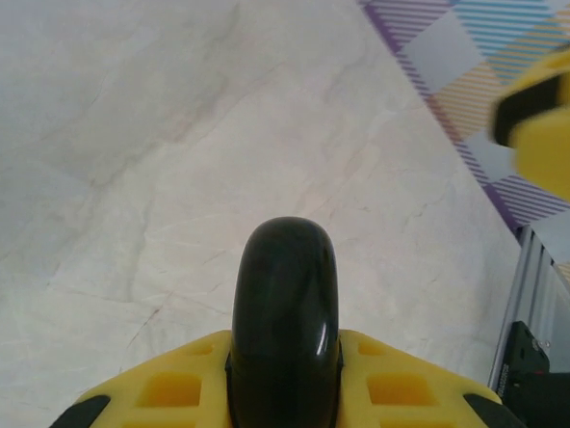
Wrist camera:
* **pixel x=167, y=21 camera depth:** 30.2 cm.
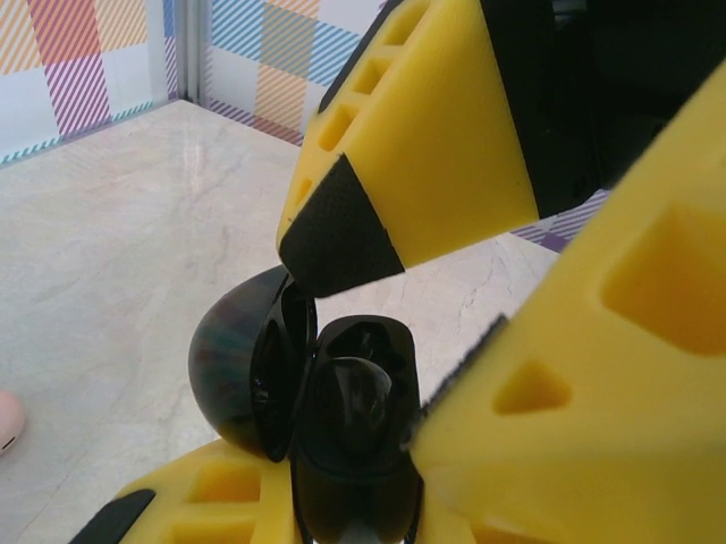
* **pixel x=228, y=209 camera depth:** 52.9 cm.
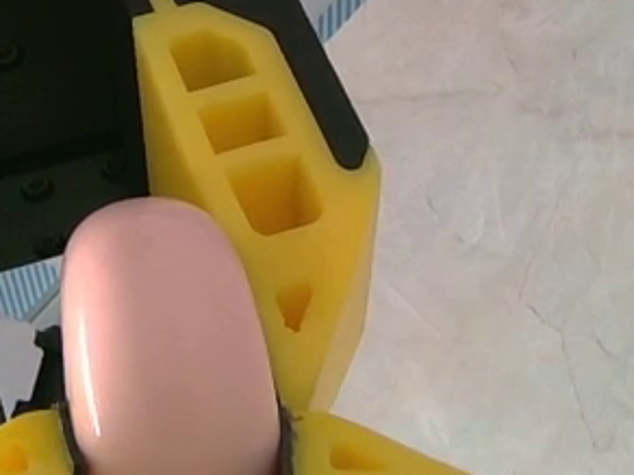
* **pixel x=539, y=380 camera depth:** 45.8 cm.
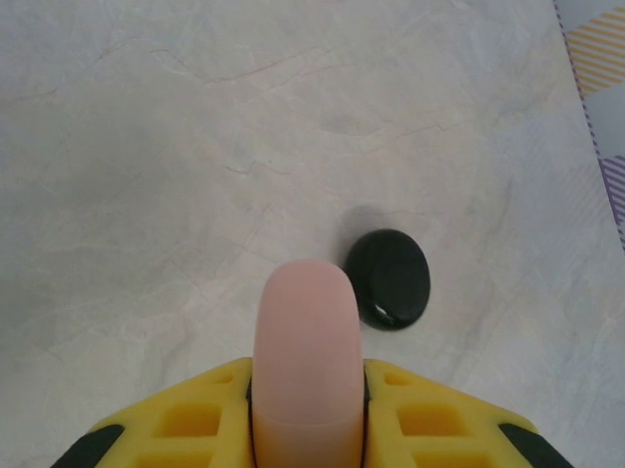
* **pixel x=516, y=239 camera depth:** 30.5 cm.
